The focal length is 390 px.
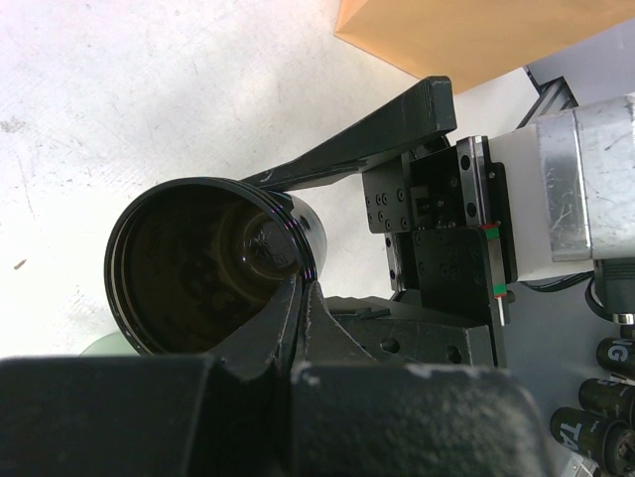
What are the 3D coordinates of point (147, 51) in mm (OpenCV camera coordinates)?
(-178, -202, 408)

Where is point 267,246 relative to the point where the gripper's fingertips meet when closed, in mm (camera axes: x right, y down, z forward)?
(-23, -15, 80)

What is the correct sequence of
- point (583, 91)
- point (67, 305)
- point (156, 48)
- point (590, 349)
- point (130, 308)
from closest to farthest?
point (130, 308) < point (67, 305) < point (156, 48) < point (583, 91) < point (590, 349)

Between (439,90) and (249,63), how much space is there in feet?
1.193

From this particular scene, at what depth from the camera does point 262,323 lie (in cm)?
9.8

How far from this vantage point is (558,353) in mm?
705

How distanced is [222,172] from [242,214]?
0.781 feet

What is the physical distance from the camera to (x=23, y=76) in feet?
1.189

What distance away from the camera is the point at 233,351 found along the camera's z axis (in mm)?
80

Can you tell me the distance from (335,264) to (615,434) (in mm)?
545

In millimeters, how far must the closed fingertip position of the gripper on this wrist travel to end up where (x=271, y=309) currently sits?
42

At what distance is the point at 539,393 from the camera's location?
68.4cm

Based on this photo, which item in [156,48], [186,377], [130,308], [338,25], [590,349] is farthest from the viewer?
[590,349]

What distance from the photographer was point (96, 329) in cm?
38.9

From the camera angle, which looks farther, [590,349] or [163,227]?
[590,349]

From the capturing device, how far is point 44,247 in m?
0.370

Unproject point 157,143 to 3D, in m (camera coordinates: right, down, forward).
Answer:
(-0.168, -0.106, 0.413)

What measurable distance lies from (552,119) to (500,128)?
1.964 feet

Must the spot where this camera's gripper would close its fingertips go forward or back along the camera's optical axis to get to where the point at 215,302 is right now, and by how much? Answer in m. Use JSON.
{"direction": "forward", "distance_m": 0.068}

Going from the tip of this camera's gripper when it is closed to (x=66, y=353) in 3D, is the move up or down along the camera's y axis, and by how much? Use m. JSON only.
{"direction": "down", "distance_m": 0.091}

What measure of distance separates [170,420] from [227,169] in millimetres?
435

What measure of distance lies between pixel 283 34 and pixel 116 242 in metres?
0.391

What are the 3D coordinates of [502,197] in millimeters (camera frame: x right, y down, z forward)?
(76, -18, 157)

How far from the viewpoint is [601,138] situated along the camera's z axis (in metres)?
0.100

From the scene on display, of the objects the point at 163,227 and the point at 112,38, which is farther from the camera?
the point at 112,38

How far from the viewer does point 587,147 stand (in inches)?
3.99

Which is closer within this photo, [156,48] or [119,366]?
[119,366]
